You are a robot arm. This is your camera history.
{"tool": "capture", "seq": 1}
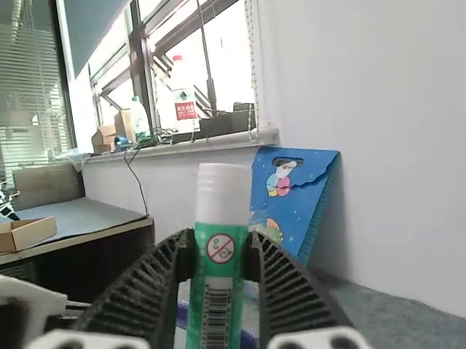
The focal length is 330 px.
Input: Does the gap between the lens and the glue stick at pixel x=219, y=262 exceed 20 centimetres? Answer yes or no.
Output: No
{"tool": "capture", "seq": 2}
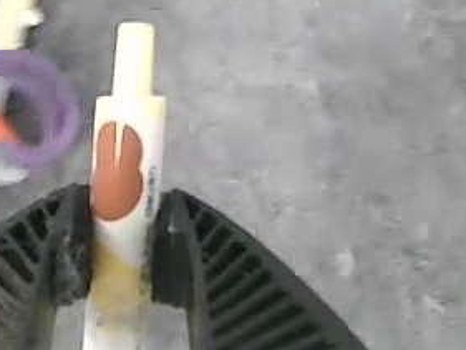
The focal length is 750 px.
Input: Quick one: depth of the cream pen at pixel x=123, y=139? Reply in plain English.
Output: It's roughly 12.9 centimetres from the lens.
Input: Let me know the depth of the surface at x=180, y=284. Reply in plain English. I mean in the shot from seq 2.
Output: Roughly 12.8 centimetres.
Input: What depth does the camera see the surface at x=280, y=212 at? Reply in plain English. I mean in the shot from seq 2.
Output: It's 26.4 centimetres away.
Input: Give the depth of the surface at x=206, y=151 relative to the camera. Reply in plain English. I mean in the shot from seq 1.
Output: Depth: 85.5 centimetres.
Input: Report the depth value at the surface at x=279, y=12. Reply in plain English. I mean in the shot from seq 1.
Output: Depth: 60.3 centimetres.
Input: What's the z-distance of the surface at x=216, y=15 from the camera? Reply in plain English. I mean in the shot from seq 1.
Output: 97.1 centimetres or so.
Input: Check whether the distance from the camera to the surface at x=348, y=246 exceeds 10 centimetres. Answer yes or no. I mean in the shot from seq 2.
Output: Yes
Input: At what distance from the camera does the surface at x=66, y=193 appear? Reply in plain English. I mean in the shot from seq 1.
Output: That's 236.1 centimetres.
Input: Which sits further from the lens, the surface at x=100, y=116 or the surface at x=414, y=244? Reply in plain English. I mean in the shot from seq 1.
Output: The surface at x=100, y=116.
